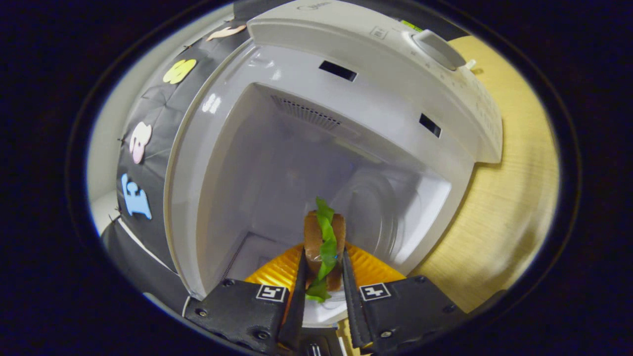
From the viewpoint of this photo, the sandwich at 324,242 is 105 mm away.
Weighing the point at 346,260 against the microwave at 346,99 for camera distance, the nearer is the microwave at 346,99.
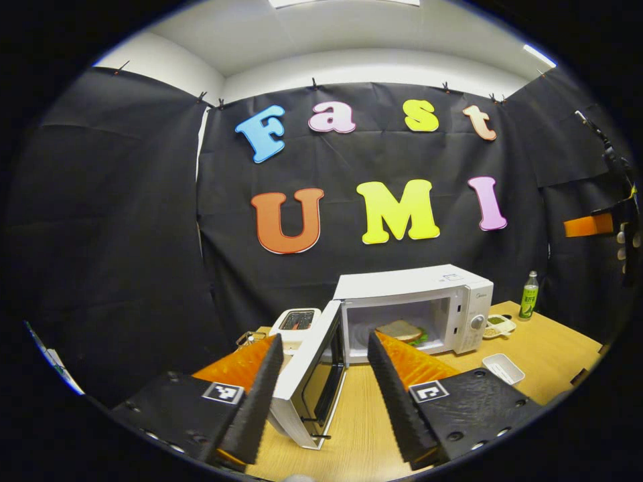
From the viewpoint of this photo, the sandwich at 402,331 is 501 mm away.
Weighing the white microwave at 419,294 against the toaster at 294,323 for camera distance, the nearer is the white microwave.
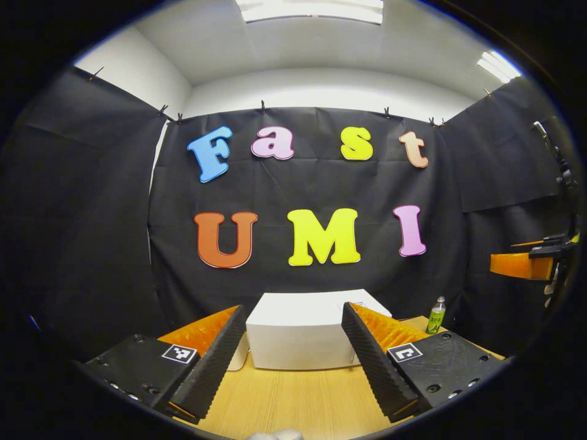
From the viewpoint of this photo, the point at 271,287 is 832 mm away.
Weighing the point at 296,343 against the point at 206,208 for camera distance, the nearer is the point at 296,343.
